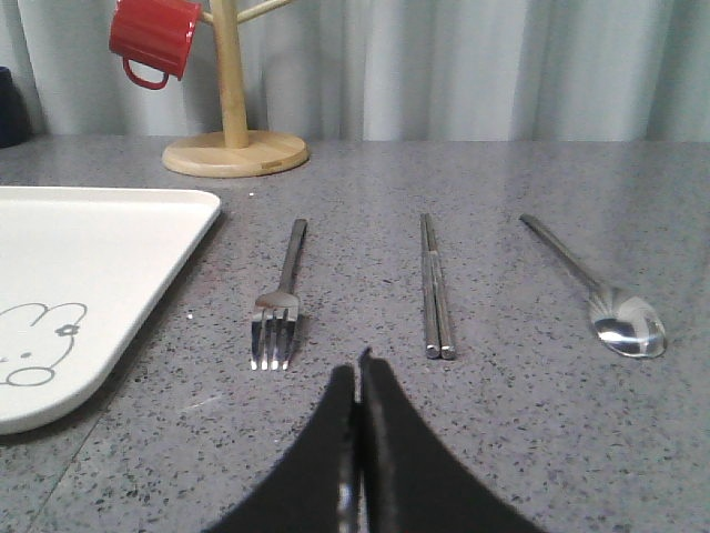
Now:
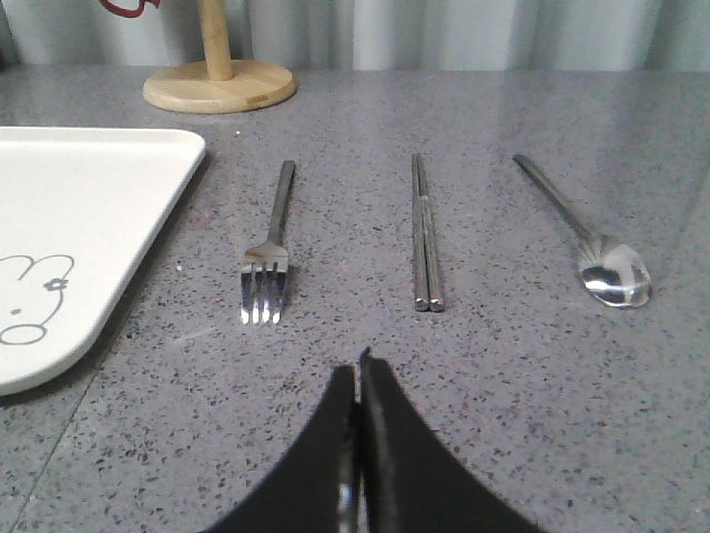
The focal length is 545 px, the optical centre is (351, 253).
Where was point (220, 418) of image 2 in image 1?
[225, 460]
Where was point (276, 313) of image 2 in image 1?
[286, 359]
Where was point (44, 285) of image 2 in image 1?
[56, 331]
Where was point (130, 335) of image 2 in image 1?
[138, 379]
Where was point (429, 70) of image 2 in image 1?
[436, 141]
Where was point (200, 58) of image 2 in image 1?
[218, 128]
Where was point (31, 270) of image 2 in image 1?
[44, 317]
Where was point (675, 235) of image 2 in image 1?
[686, 290]
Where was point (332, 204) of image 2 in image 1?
[342, 259]
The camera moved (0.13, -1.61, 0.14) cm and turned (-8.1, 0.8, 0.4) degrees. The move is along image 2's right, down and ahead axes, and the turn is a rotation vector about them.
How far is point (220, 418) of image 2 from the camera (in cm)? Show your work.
In image 1: (225, 460)
Lens distortion: small
Without the rotation = (225, 460) rotated by (8.1, -0.8, -0.4) degrees = (224, 377)
Shift in y = 377 - 418 = -41 px
Pixels from centre = 377 - 253 = 124 px
Depth = (focal length * move down - pixels from centre * move ahead) / shift = (545 * (-1.61) - 124 * 0.14) / (-41) = (-877.45 - 17.36) / (-41) = -894.81 / (-41) = 21.8 cm
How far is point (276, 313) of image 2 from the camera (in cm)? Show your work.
In image 1: (286, 359)
Lens distortion: small
Without the rotation = (286, 359) rotated by (8.1, -0.8, -0.4) degrees = (280, 281)
Shift in y = 281 - 313 = -32 px
Pixels from centre = 281 - 253 = 28 px
Depth = (focal length * move down - pixels from centre * move ahead) / shift = (545 * (-1.61) - 28 * 0.14) / (-32) = (-877.45 - 3.92) / (-32) = -881.37 / (-32) = 27.5 cm
